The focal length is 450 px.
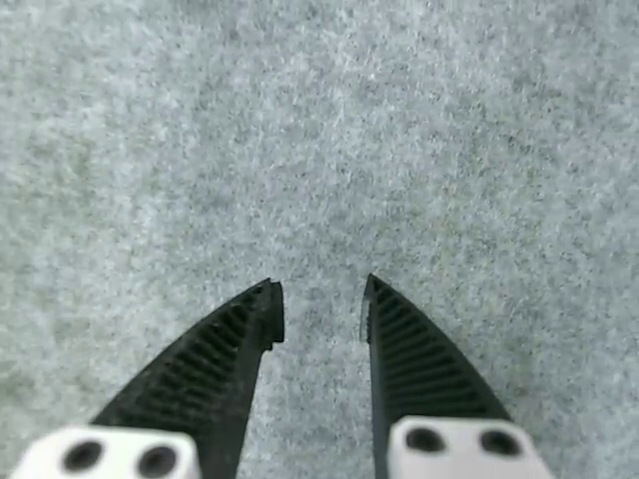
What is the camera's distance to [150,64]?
0.410 ft

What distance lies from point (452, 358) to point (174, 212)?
0.084 m

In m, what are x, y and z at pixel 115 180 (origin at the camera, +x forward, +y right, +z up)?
(0.129, -0.056, 0.015)

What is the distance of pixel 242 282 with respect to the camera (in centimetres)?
13.6

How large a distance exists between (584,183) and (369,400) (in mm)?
98

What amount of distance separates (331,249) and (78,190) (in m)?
0.075

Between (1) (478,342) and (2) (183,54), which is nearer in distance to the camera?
(2) (183,54)

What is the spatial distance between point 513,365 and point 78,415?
13.8cm

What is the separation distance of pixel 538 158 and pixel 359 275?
0.222ft

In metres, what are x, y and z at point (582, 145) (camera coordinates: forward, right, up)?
(0.145, 0.085, 0.028)

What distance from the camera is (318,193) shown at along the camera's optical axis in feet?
0.448

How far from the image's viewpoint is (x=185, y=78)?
12.6cm

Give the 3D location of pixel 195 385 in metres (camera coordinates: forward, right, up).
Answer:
(0.088, -0.023, -0.029)

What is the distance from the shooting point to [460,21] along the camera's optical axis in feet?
0.443

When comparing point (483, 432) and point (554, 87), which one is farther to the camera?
point (554, 87)

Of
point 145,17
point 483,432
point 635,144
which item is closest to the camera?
point 483,432

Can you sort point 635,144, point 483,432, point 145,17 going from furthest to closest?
1. point 635,144
2. point 145,17
3. point 483,432

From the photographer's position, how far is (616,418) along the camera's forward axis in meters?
0.157

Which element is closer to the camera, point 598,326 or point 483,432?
point 483,432

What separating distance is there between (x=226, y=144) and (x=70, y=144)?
0.139 ft

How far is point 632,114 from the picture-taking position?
0.145 meters

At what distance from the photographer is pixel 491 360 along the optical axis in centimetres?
15.0

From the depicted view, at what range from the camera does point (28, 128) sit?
0.125m
